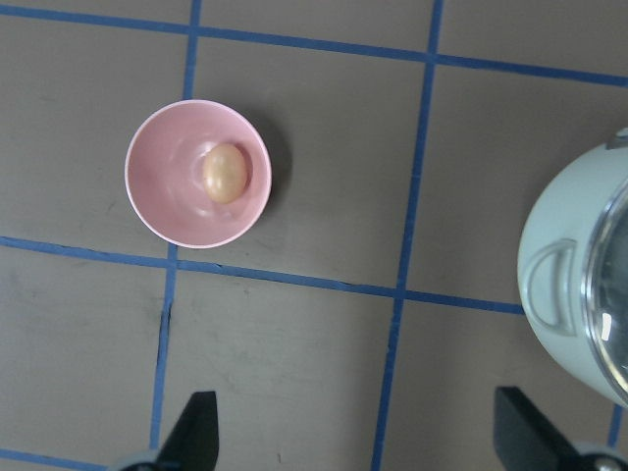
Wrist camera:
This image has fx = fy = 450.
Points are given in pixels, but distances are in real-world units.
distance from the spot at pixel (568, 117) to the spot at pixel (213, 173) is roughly 35.4 cm
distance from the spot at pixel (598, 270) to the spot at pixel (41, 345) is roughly 53.6 cm
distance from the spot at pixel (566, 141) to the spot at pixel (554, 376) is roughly 24.0 cm
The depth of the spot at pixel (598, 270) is 33.3 cm.
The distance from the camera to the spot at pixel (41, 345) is 48.8 cm.
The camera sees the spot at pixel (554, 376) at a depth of 46.8 cm.
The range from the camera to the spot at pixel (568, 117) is 45.0 cm.
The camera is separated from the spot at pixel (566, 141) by 45.1 cm.
